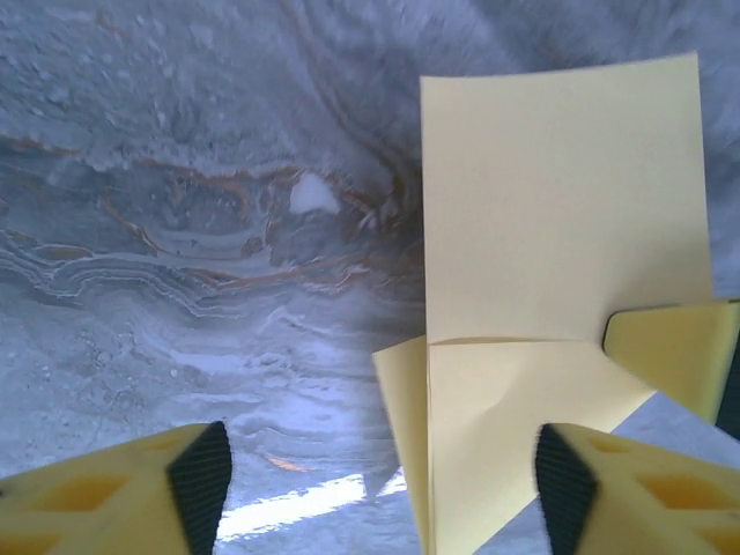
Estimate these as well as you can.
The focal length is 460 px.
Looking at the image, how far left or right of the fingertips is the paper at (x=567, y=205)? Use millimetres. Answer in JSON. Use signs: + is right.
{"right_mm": 65}
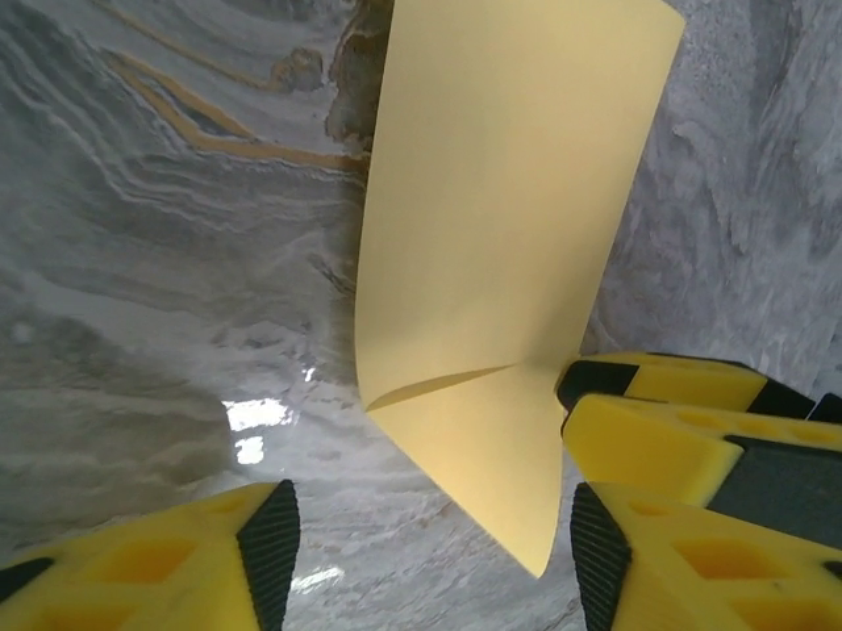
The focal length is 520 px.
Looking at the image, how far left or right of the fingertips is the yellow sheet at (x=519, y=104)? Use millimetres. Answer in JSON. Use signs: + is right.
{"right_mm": 19}
